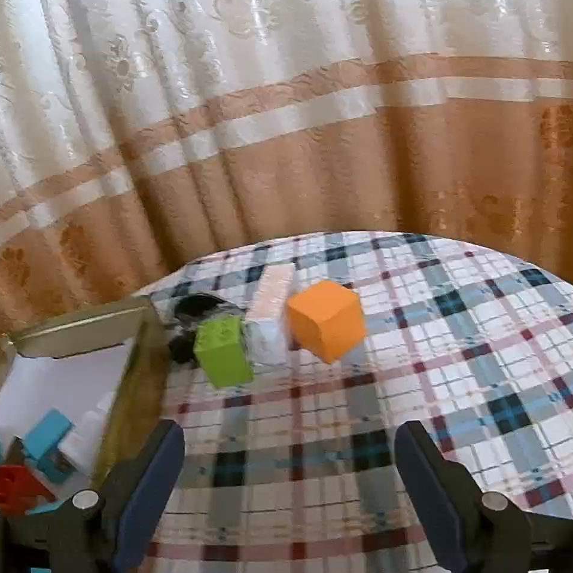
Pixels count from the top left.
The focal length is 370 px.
<question>Toward the green brick at <224, 351>, how far does the orange cube at <326, 321> need to go in each camera direction: left/right, up/down, forward/back?</question>
<answer>0.067 metres left; 0.020 metres down; 0.009 metres forward.</answer>
<question>The location of the green brick at <224, 351>: how do I move the white box at <272, 300> there, using the camera's left/right, up/down and forward/back?</question>
<answer>0.031 metres left; 0.035 metres down; 0.016 metres back.</answer>
<question>Is the width of the orange cube at <326, 321> larger than 0.028 metres? Return a boolean.</question>
<answer>True</answer>
